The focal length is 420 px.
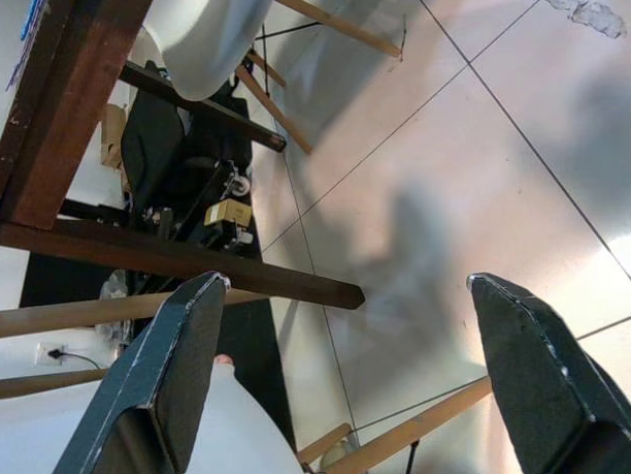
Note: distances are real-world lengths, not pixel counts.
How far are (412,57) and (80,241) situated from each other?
84.0 centimetres

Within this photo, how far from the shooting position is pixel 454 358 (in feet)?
2.504

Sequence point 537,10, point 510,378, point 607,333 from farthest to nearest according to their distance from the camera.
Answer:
1. point 537,10
2. point 607,333
3. point 510,378

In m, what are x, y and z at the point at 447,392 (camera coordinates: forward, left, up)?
(0.755, -0.236, -0.277)

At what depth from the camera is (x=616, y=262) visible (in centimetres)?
61.6

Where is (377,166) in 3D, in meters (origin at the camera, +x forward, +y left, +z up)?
(1.023, -0.151, 0.172)

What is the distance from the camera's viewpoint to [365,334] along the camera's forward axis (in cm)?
93.0

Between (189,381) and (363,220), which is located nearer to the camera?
(189,381)

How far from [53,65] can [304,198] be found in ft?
2.869

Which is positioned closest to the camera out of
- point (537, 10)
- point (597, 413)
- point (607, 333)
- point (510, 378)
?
point (597, 413)

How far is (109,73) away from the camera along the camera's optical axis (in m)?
0.396

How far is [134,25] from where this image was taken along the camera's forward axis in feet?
1.220

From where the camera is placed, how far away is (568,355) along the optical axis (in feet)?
0.247

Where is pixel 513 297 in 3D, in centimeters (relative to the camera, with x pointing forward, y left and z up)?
(9.2, -4.3, -1.3)

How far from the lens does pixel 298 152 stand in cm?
131.7

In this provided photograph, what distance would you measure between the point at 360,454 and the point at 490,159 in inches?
22.67

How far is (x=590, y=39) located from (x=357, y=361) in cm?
75.0

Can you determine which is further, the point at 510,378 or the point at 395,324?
the point at 395,324

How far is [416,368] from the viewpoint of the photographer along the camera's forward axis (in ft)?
2.681

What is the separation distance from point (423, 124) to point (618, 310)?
20.91 inches

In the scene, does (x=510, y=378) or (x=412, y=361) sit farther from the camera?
(x=412, y=361)

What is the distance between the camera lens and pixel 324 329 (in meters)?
1.035

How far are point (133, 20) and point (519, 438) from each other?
416 millimetres
